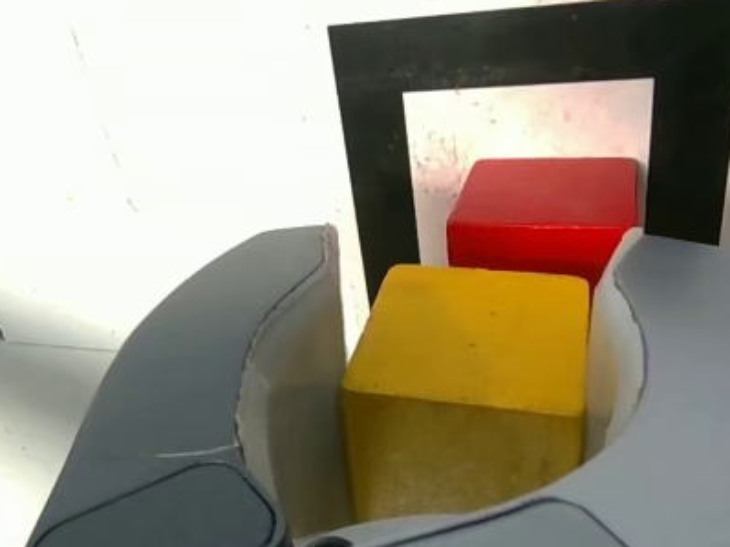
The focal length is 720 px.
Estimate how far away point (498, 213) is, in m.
0.162
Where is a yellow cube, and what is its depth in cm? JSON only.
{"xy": [465, 374], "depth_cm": 11.8}
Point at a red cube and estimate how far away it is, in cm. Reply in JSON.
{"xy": [527, 216], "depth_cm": 15.9}
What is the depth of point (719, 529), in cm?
6.0
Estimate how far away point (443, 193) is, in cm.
19.9
